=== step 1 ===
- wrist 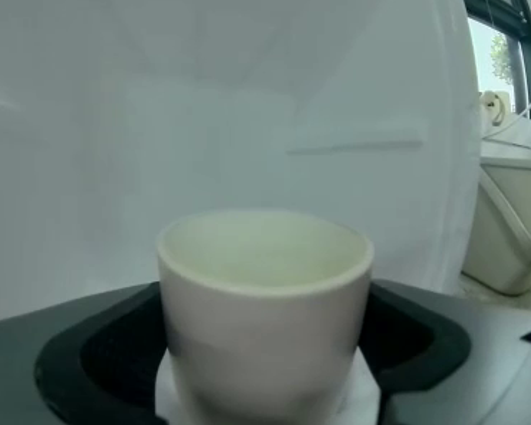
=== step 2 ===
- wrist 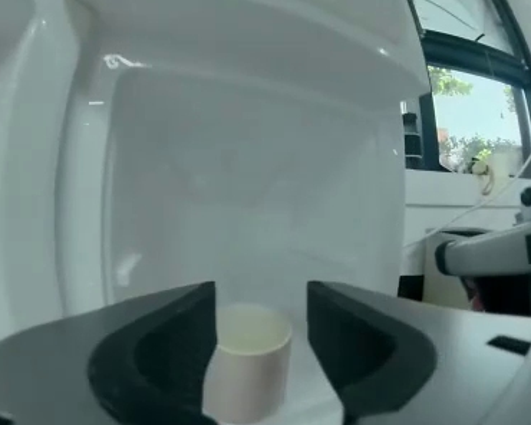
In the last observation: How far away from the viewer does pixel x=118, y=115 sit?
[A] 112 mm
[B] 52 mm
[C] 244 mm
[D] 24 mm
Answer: A
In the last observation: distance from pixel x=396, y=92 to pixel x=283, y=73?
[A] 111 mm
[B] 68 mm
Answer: A
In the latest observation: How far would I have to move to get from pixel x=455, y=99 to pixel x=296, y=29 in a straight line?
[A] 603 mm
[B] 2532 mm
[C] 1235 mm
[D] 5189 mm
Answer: C
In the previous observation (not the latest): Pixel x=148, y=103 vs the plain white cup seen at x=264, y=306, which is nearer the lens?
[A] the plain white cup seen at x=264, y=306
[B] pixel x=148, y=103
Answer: A
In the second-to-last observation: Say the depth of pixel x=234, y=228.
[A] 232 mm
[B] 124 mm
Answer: B
